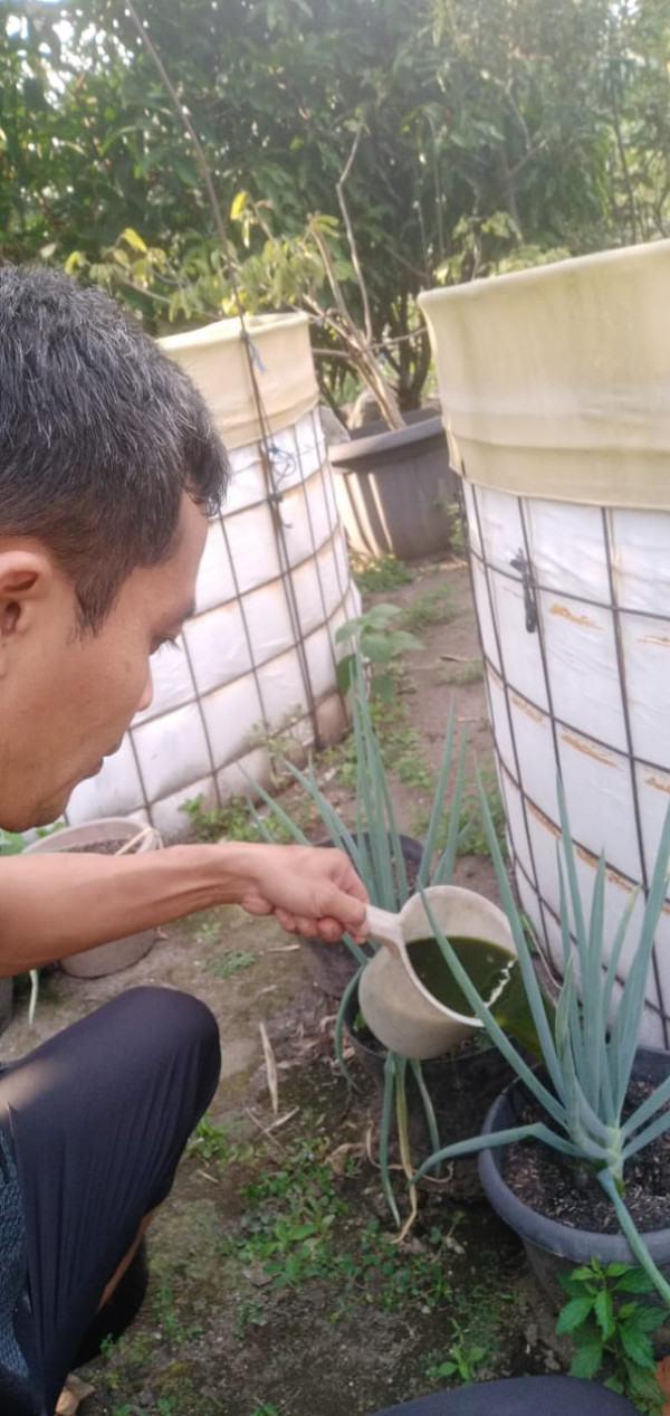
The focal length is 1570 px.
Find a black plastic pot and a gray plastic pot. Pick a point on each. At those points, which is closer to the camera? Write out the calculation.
Black plastic pot: at (447, 1095), depth ≈ 168.8 cm
Gray plastic pot: at (91, 838), depth ≈ 246.1 cm
Depths: 168.8 < 246.1
Answer: black plastic pot
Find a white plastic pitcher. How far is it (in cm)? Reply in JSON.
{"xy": [403, 986], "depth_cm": 154.3}
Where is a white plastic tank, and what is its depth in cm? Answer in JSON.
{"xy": [245, 590], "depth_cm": 266.8}
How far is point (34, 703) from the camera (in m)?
1.130
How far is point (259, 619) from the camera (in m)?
2.717
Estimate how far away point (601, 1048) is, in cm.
140.3
